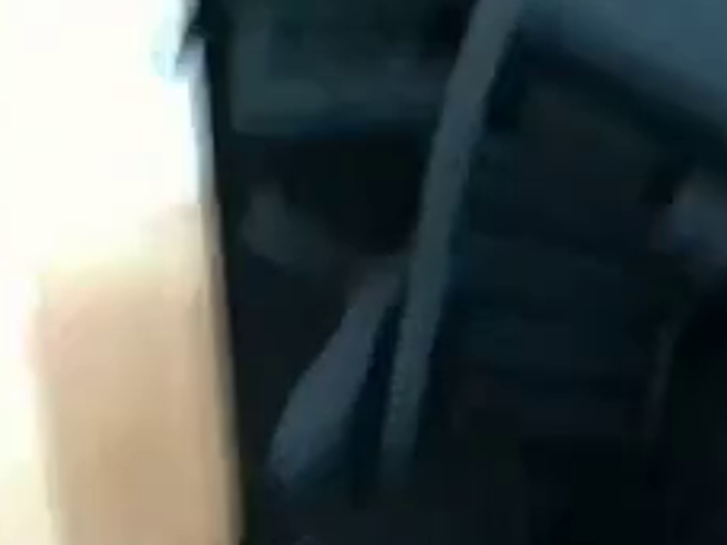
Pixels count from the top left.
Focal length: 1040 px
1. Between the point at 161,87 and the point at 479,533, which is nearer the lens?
The point at 479,533 is in front.
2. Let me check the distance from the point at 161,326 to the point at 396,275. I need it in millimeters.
It comes to 26 millimetres.
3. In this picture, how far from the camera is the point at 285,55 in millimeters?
Its depth is about 112 millimetres.
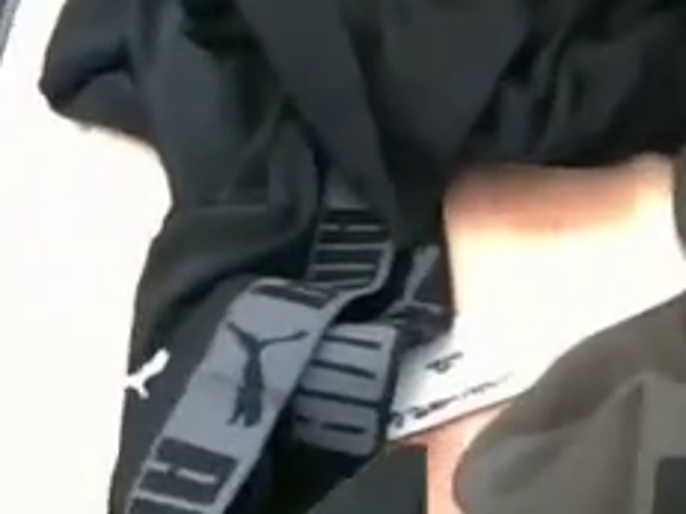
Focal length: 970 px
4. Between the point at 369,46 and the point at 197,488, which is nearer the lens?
The point at 197,488 is in front.
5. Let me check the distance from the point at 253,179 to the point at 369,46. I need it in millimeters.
It comes to 61 millimetres.
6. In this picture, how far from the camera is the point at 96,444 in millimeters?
Its depth is about 334 millimetres.
